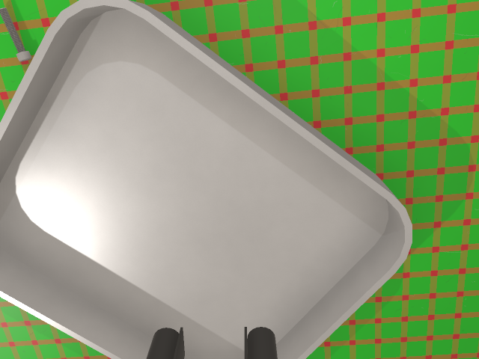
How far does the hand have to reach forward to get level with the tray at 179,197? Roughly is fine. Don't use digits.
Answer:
Twenty-two centimetres
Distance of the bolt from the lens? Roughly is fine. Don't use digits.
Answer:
Thirty centimetres
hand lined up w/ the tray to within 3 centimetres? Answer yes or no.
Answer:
No
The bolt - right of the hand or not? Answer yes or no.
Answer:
No
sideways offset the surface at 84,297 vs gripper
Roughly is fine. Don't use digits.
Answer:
Fourteen centimetres left
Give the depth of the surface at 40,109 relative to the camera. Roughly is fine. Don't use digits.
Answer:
Thirty-two centimetres
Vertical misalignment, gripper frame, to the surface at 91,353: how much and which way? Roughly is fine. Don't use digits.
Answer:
Twenty-two centimetres down
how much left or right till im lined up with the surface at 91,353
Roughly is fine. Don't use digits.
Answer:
Fifteen centimetres left
